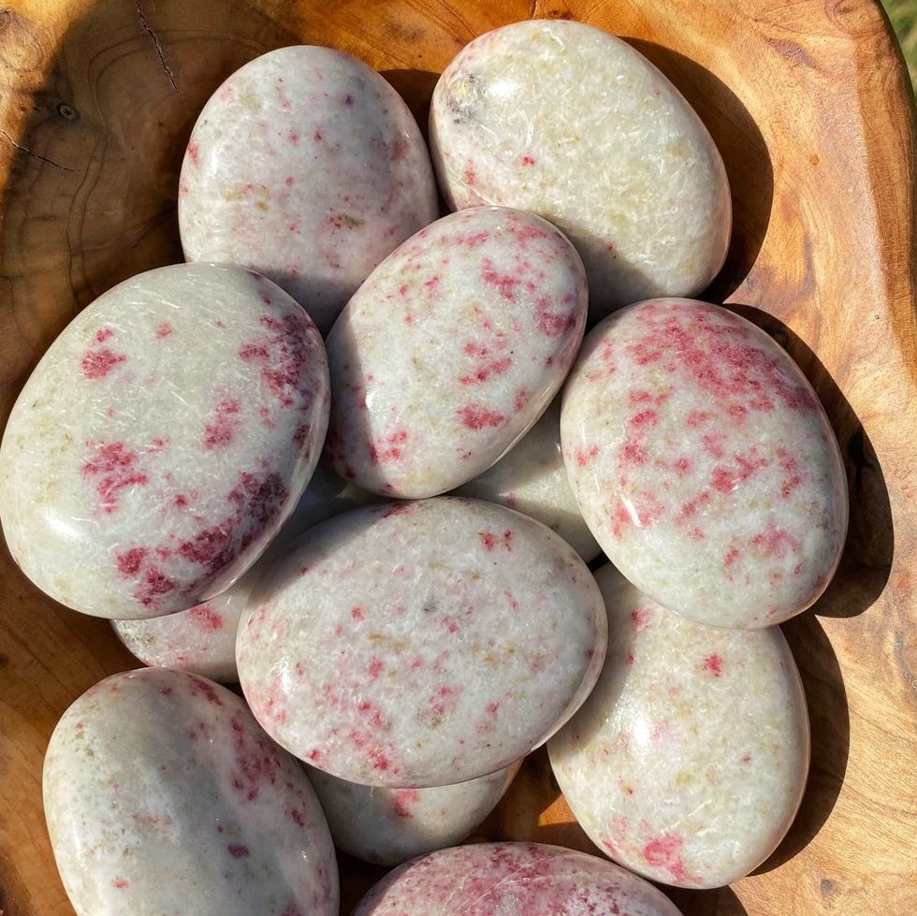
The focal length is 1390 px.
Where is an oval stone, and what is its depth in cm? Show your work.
Pixel: (421, 643)
Edge pixels: (239, 671), (604, 612)
Span in pixels = sqrt((604 - 239)**2 + (671 - 612)**2) = 370 px
True span ~ 6.4 cm
Depth = focal length * true span / span in pixels = 1390 * 6.4 / 370 = 24.0 cm
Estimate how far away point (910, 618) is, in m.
0.247
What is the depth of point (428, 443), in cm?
24.4
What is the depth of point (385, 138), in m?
0.266
